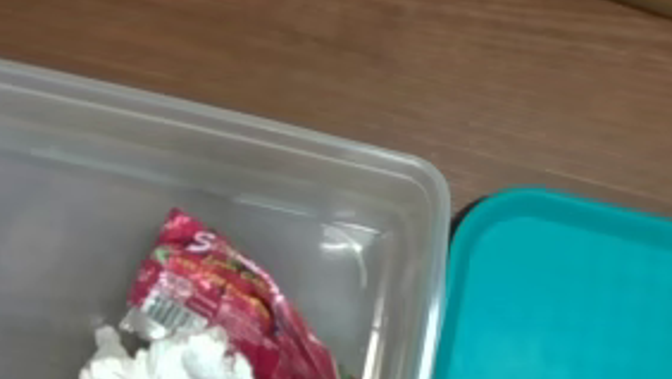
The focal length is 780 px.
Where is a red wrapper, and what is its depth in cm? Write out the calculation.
Pixel: (198, 284)
Endpoints: (144, 265), (332, 359)
Size in the image = √((332 − 144)² + (359 − 265)²) = 210 px
Real size ≈ 10.7 cm
Distance from the camera = focal length × real size ÷ size in the image = 780 × 10.7 ÷ 210 = 39.7 cm
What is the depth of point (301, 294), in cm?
42.5
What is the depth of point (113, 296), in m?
0.408
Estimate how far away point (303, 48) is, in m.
0.453
